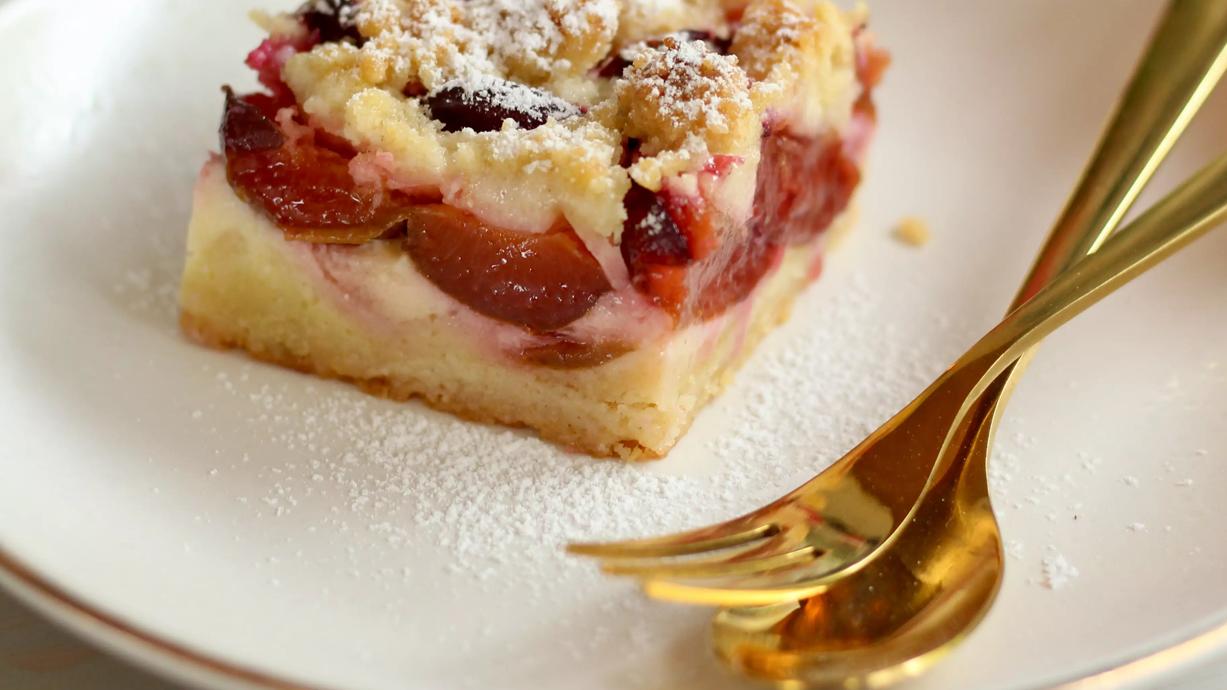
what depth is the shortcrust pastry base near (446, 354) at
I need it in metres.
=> 0.321 m from the camera.
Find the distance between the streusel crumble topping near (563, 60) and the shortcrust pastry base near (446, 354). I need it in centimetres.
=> Around 4.1 cm, point to point.
